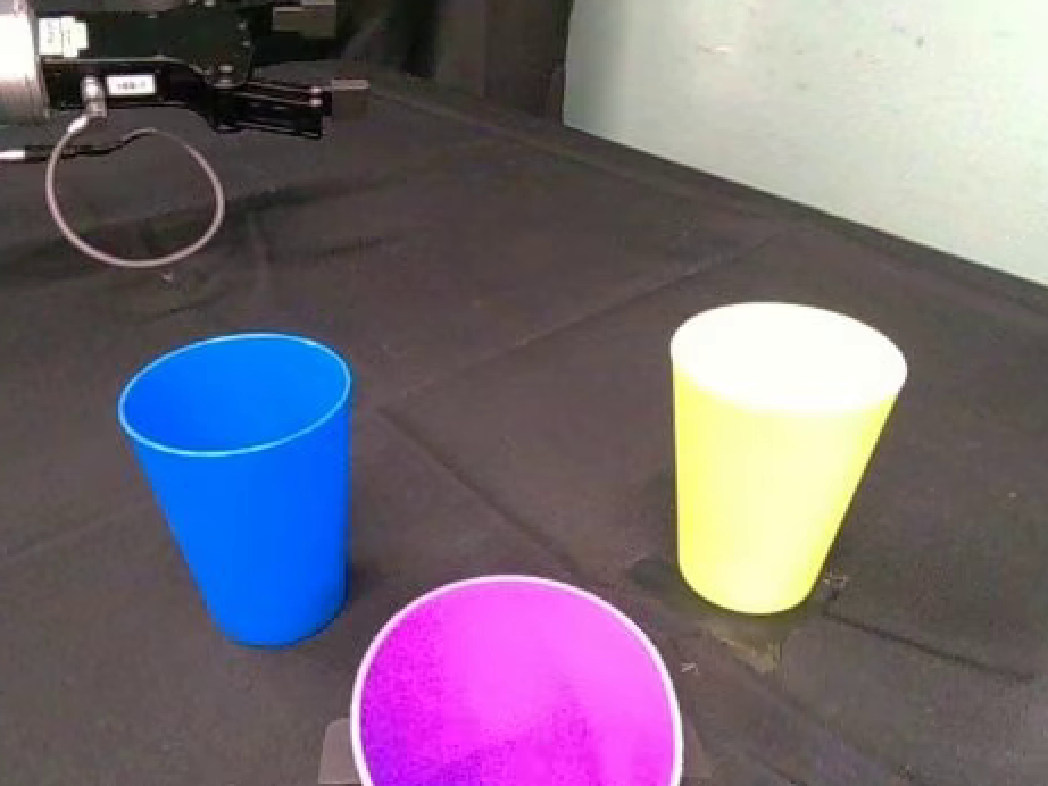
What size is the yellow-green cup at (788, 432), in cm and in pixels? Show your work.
Physical size ≈ 9.4 cm
Opposite edges: (788, 305), (788, 607)
Size in pixels = 607 − 305 = 302 px
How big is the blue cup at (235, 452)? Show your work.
Physical size ≈ 9.4 cm
Opposite edges: (235, 335), (235, 639)
Size in pixels = 639 − 335 = 304 px
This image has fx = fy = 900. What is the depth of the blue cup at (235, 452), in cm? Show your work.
Depth = focal length × physical size ÷ size in pixels = 900 × 9.4 ÷ 304 = 27.8 cm
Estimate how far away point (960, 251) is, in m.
0.750
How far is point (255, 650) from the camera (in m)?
0.280
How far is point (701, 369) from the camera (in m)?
0.256
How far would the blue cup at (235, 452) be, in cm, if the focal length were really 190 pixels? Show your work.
Depth = focal length × physical size ÷ size in pixels = 190 × 9.4 ÷ 304 = 5.9 cm
